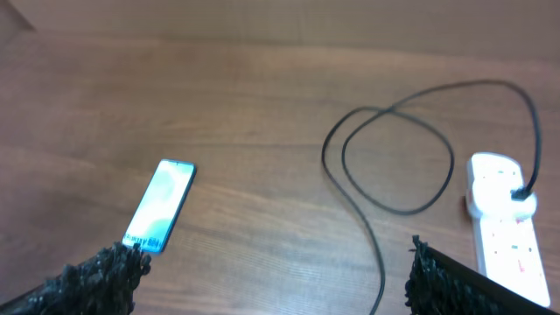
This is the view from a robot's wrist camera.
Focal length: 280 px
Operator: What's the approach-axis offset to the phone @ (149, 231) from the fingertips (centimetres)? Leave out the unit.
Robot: 29.2
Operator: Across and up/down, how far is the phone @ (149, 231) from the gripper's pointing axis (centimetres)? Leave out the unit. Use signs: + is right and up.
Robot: (-21.0, -23.0)
